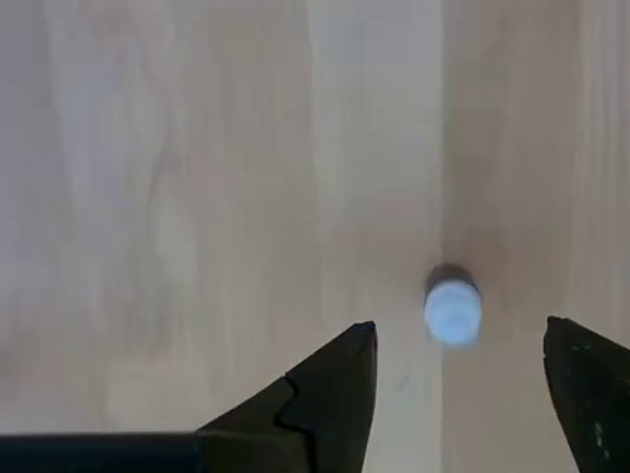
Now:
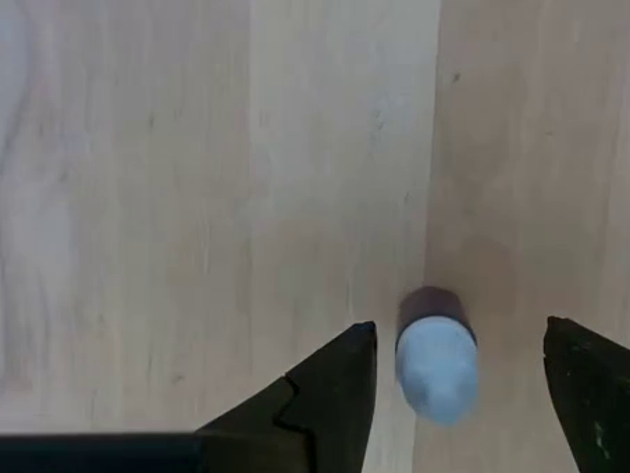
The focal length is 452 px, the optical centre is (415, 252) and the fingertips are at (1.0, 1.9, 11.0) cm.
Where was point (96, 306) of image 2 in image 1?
[210, 294]
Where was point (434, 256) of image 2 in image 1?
[448, 242]
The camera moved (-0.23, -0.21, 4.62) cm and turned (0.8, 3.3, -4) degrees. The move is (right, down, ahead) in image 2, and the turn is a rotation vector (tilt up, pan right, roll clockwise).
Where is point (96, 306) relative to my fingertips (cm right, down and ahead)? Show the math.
Same point in image 1: (210, 294)
Lens distortion: small
With the camera's turn undone = (210, 294) rotated by (-0.8, -3.3, 4) degrees = (175, 286)
Disparity in x = 175 - 96 = 79 px
Pixels from centre = 175 - 415 = -240 px
Depth = (focal length * move right - pixels from centre * move ahead) / disparity = (452 * (-0.23) - (-240) * 4.62) / 79 = (-103.96 - (-1108.8)) / 79 = 1004.84 / 79 = 12.7 cm
Right of the camera ≈ -9.1 cm
Down from the camera ≈ 1.6 cm
From the fingertips = (right, down, depth) - fingertips = (-9.1, 1.6, 12.7) - (1.0, 1.9, 11.0) = (-10.1, -0.3, 1.7) cm
Would closing now pinch that exact spot? no
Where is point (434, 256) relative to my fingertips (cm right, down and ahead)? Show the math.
Same point in image 1: (448, 242)
Lens distortion: small
With the camera's turn undone = (448, 242) rotated by (-0.8, -3.3, 4) degrees = (422, 250)
Disparity in x = 422 - 434 = -12 px
Pixels from centre = 422 - 415 = 7 px
Depth = (focal length * move right - pixels from centre * move ahead) / disparity = (452 * (-0.23) - 7 * 4.62) / (-12) = (-103.96 - 32.34) / (-12) = -136.3 / (-12) = 11.4 cm
Right of the camera = (x - centre x) * depth / focal length = (434 - 415) * 11.4 / 452 = 0.5 cm
Down from the camera = (y - centre y) * depth / focal length = (256 - 252) * 11.4 / 452 = 0.1 cm
From the fingertips = (right, down, depth) - fingertips = (0.5, 0.1, 11.4) - (1.0, 1.9, 11.0) = (-0.5, -1.8, 0.4) cm
Would closing now pinch that exact spot? maybe
